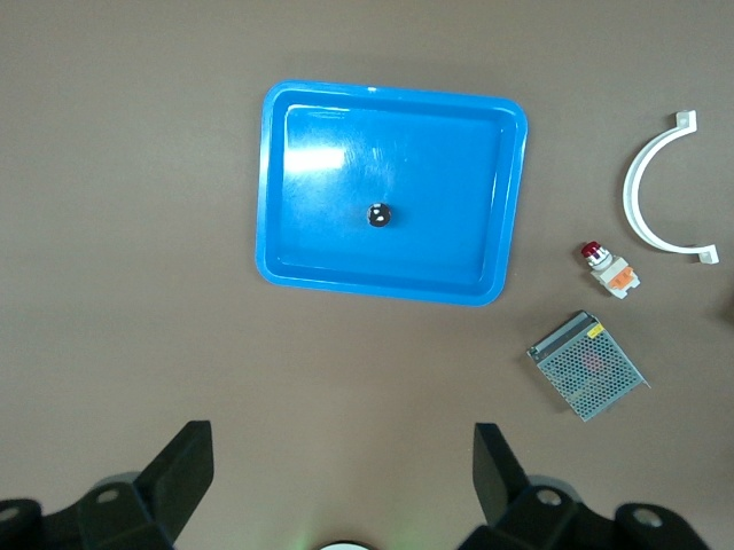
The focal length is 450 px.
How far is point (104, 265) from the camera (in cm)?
64.1
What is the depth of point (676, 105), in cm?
56.1
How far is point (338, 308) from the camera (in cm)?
63.5
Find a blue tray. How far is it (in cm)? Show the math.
Location: (434, 155)
Edge pixels: (261, 179), (515, 205)
Span in pixels = sqrt((515 - 261)^2 + (205 - 179)^2) = 255 px
Real span: about 33.0 cm
Depth = focal length * real span / span in pixels = 450 * 33.0 / 255 = 58.2 cm
